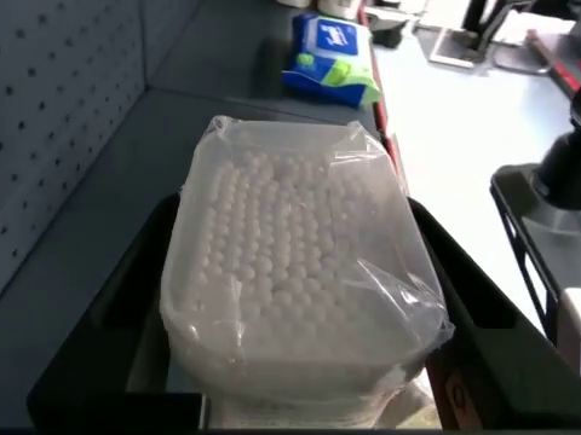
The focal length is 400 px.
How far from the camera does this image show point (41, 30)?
274mm

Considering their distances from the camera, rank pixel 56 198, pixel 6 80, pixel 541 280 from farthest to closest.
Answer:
1. pixel 541 280
2. pixel 56 198
3. pixel 6 80

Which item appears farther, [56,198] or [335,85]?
[335,85]

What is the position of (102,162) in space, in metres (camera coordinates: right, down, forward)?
(-0.184, -0.054, 0.378)

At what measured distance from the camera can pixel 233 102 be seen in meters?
0.50

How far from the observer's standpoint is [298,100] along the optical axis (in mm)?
526

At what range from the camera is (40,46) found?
0.901ft

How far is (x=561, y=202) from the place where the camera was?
0.52 metres

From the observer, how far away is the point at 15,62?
250 millimetres

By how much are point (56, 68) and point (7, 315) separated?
7.39 inches

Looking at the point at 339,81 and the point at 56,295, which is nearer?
the point at 56,295

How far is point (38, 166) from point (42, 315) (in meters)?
0.11

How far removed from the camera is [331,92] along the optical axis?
0.52 meters

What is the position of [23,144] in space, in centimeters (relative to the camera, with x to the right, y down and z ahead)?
(-18.7, -5.2, 26.7)

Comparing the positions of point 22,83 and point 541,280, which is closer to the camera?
point 22,83

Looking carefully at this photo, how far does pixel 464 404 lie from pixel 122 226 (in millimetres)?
297

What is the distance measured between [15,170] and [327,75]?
0.37 metres

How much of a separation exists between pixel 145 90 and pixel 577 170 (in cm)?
53.2

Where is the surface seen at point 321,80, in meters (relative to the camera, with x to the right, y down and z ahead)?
(0.038, -0.171, 0.504)

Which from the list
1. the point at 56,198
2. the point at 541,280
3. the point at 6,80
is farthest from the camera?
the point at 541,280

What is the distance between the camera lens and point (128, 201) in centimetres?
34.7

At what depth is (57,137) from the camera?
308 millimetres

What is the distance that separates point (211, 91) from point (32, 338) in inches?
14.39
